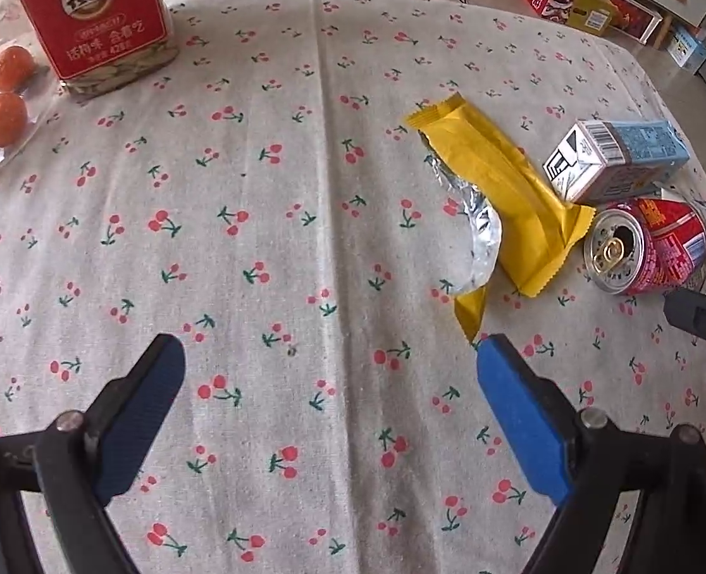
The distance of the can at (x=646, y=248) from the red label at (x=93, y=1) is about 13.0 in.
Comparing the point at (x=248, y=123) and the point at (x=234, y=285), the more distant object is the point at (x=248, y=123).
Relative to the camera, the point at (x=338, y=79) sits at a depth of 8.7 in.
